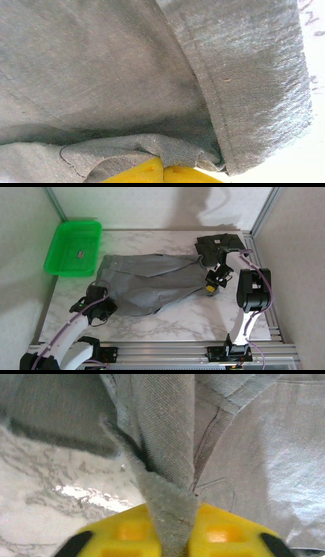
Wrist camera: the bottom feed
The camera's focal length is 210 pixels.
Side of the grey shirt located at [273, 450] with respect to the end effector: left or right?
Right.
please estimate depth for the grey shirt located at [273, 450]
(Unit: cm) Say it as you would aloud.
Sixteen centimetres.
